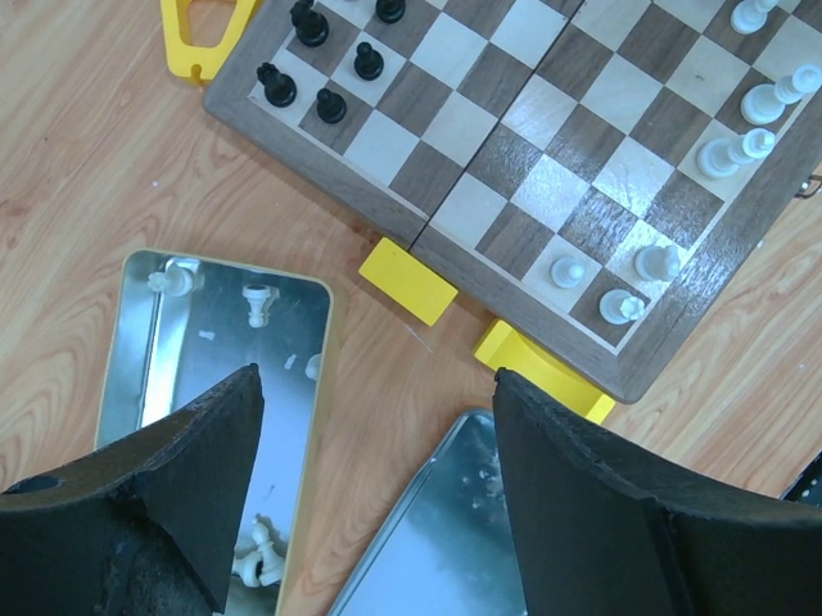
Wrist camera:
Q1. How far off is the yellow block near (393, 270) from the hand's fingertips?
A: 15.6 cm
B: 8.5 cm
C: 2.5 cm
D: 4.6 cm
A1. A

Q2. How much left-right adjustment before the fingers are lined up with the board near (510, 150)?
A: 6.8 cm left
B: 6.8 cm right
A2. B

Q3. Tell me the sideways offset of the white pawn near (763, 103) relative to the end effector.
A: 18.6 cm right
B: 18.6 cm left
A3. A

